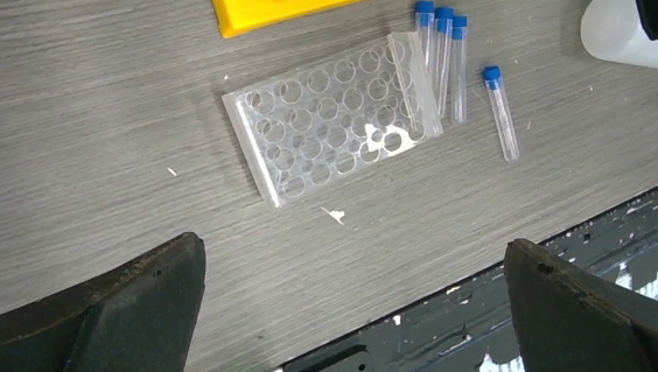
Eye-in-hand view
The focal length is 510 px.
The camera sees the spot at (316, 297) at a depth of 15 inches.
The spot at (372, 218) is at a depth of 15 inches.
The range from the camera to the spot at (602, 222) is 19 inches.
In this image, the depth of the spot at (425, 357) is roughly 17 inches.
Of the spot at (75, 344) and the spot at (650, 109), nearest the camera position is the spot at (75, 344).
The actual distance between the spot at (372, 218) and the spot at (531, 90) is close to 7 inches.
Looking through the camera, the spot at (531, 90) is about 17 inches away.
